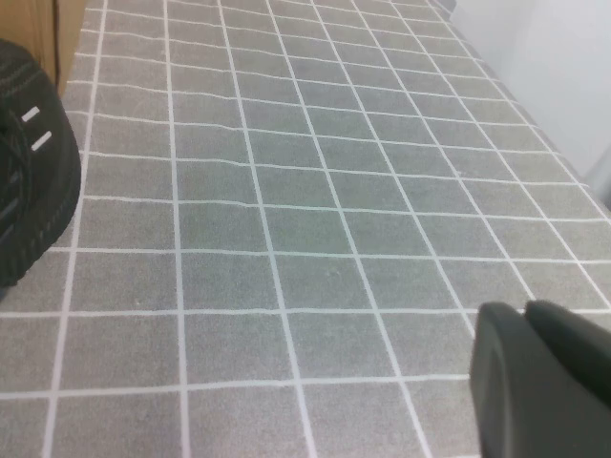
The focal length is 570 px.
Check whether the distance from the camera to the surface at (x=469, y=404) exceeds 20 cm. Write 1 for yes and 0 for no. 1
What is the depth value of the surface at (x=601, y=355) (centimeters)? 9.3 cm from the camera.
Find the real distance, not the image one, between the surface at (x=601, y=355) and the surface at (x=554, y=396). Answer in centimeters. Roughly 1.8 cm.
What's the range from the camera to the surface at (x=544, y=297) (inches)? Looks like 14.9 in.
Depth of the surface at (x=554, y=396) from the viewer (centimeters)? Depth: 8.1 cm.
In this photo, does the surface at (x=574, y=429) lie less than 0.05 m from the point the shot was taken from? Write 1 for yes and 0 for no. 0
